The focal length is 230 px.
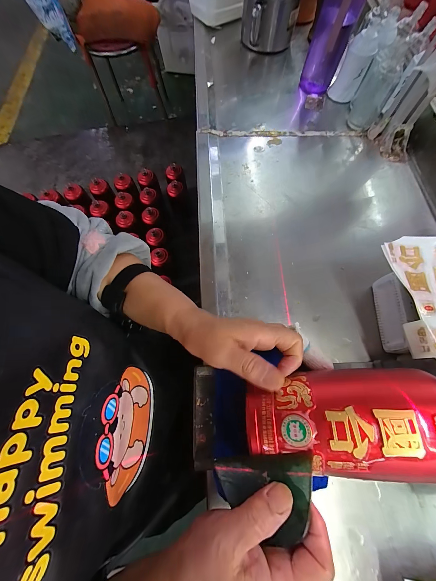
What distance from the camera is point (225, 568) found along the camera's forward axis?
15.3cm

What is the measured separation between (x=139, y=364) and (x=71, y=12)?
1.63 metres

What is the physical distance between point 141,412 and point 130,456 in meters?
0.04

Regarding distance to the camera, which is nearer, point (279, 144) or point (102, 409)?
point (102, 409)

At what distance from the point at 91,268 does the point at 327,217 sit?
0.46m

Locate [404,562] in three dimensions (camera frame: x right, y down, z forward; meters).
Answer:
(0.195, 0.284, 0.235)

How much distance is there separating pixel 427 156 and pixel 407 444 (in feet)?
1.87

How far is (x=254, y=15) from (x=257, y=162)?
33.7 cm

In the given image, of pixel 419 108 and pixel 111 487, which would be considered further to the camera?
pixel 419 108

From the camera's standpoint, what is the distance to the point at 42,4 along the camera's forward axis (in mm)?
881

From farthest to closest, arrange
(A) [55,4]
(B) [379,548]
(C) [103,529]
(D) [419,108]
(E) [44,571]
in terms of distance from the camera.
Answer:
(A) [55,4] → (D) [419,108] → (B) [379,548] → (C) [103,529] → (E) [44,571]

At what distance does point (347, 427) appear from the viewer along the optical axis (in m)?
0.17

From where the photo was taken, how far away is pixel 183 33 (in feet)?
4.16

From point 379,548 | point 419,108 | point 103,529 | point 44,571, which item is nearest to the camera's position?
point 44,571

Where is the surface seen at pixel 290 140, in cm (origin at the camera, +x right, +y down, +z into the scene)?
(14.9, -30.8, 46.3)

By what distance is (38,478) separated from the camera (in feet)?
0.49

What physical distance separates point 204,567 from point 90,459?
0.372 feet

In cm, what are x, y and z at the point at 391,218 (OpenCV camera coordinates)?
(32.1, -13.3, 41.7)

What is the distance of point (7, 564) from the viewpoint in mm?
125

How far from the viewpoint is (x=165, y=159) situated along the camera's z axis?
1209mm

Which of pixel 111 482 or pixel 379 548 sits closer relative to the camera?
pixel 111 482

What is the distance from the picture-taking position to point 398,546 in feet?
0.79

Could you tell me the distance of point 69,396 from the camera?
0.18 meters
